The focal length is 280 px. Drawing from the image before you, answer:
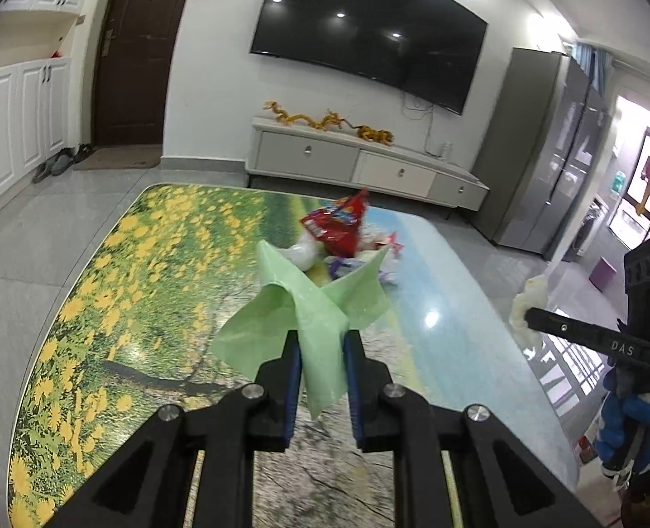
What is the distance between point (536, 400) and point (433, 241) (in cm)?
35.0

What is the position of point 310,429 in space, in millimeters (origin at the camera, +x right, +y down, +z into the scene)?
(-11, 129, 190)

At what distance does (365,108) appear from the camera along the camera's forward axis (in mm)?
1660

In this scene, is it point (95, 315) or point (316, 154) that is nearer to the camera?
point (95, 315)

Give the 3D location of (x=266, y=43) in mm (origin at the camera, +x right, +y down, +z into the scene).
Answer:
(-337, -1278, 1211)

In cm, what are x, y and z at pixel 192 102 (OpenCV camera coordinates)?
(-83.3, -101.7, 139.4)

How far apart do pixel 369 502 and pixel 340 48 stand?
1.897m

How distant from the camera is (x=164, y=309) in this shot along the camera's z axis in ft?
0.800

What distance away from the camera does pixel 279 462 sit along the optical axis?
6.39 inches

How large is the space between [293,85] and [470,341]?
5.640 ft

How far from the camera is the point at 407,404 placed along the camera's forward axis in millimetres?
70

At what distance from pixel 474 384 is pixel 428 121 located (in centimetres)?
204.9

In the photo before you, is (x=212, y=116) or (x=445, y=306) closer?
(x=445, y=306)

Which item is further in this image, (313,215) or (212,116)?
(212,116)

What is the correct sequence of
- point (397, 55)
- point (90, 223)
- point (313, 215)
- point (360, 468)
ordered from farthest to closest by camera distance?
point (397, 55), point (90, 223), point (313, 215), point (360, 468)

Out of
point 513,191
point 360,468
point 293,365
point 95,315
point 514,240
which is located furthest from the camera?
point 514,240

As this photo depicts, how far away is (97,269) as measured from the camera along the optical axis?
9.94 inches

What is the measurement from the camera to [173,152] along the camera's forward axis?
5.153 ft

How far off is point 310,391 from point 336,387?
0.43 inches

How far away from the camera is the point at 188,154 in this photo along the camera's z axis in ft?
5.263

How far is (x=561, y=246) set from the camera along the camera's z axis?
6.800ft

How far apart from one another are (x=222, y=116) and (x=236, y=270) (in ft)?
5.281

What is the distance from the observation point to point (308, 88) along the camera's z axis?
1.500 meters
